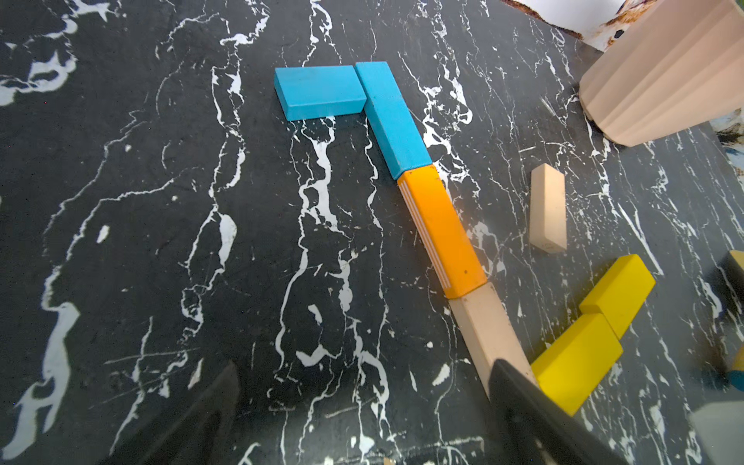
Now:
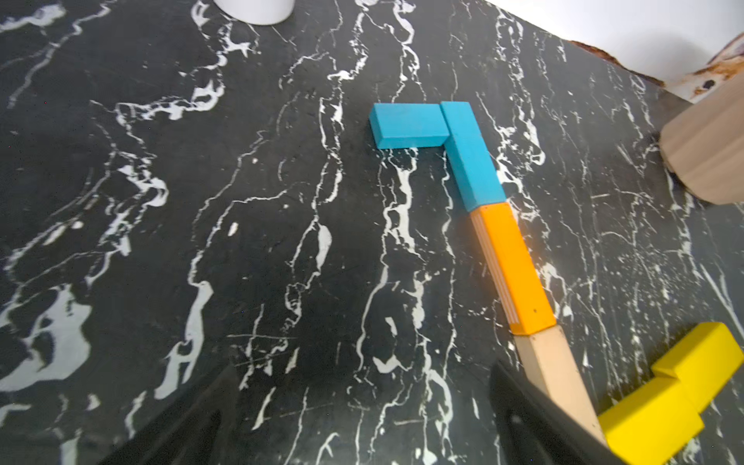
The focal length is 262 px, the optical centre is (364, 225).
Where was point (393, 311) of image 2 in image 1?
[316, 298]
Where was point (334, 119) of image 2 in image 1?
[231, 91]
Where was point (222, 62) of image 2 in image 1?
[71, 28]
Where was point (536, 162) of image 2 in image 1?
[463, 121]
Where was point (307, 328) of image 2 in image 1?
[212, 334]
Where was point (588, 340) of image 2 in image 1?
[521, 291]
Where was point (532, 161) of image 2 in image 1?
[460, 120]
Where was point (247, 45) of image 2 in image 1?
[106, 7]
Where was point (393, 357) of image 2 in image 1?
[319, 347]
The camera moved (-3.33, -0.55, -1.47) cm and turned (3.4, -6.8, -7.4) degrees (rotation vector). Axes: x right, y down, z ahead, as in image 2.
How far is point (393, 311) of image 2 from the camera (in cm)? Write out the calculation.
Same point in image 1: (316, 298)
Lens distortion: small
With the camera's turn undone = (316, 298) rotated by (-3.4, 6.8, 7.4) degrees = (337, 309)
Disparity in x = 337 − 393 = -56 px
Pixels from centre = 337 − 364 = -27 px
Depth = (focal length × move right − pixels from centre × move ahead) ÷ disparity = (262 × (-3.33) − (-27) × (-1.47)) ÷ (-56) = (-872.46 − 39.69) ÷ (-56) = -912.15 ÷ (-56) = 16.3 cm
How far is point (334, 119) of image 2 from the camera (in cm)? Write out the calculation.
Same point in image 1: (231, 91)
Lens distortion: small, but non-square pixels can throw off triangulation
Estimated depth ≈ 20.3 cm
